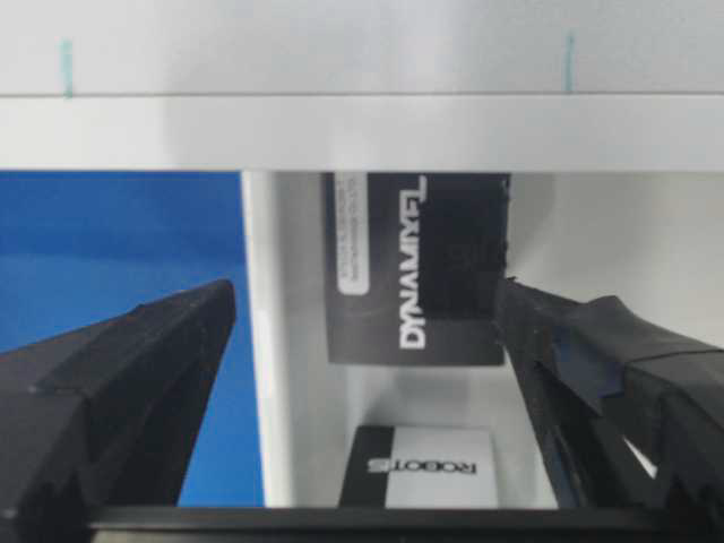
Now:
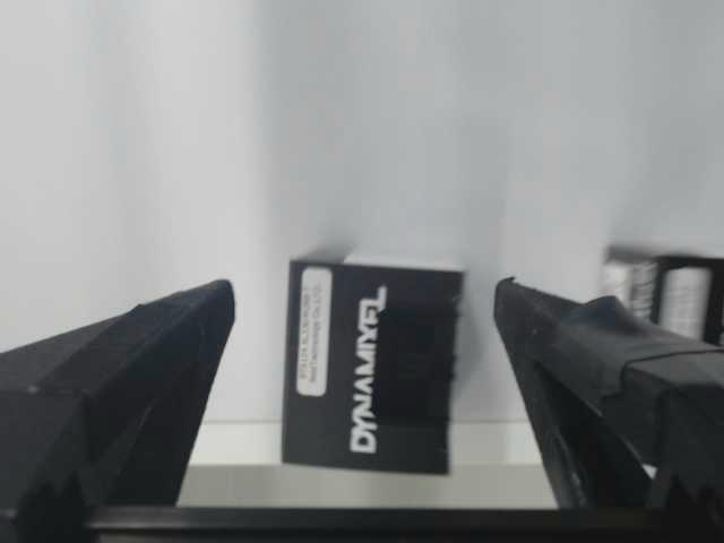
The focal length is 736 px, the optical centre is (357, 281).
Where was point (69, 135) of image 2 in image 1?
out of view
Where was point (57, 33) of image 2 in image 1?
out of view
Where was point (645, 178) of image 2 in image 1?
out of view
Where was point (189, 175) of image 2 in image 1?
out of view
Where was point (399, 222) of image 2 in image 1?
out of view
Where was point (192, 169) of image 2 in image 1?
out of view
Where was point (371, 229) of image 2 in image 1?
out of view
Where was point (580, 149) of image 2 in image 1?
out of view
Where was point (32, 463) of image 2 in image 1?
on the gripper
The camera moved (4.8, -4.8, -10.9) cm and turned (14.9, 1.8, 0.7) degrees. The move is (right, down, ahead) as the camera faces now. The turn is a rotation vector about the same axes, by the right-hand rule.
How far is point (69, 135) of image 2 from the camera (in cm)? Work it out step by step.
Match in image 1: out of view, so can't triangulate
Estimated depth ≈ 25.3 cm
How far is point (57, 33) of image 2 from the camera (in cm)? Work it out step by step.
Match in image 1: out of view, so can't triangulate
Estimated depth ≈ 24.7 cm
